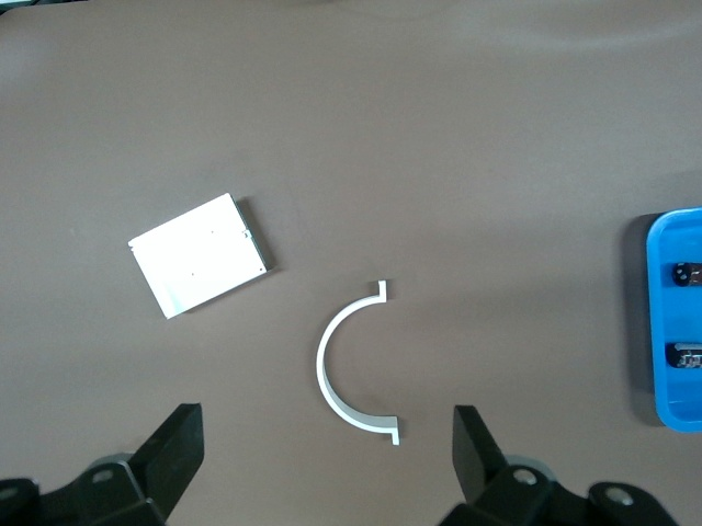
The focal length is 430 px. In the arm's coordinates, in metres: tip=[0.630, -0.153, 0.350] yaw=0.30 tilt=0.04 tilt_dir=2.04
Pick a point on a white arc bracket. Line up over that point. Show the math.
White arc bracket: at (376, 424)
Where the gripper would land: (348, 308)
Offset right in the picture ≈ 0.032 m
Offset up in the picture ≈ -0.145 m
Picture right, in the arm's axes = (cos(yaw), sin(yaw)) = (cos(0.30), sin(0.30)) = (0.955, 0.296)
Picture up, in the arm's axes = (-sin(yaw), cos(yaw)) = (-0.296, 0.955)
Move = offset right × picture right + offset up × picture up = 0.032 × (0.955, 0.296) + (-0.145) × (-0.296, 0.955) = (0.073, -0.129) m
New position = tip + move = (0.630, -0.153) + (0.073, -0.129) = (0.703, -0.282) m
Distance to move = √(0.073² + (-0.129)²) = 0.148 m
Lined up already (within 0.02 m)? 0.148 ≥ 0.02, so no
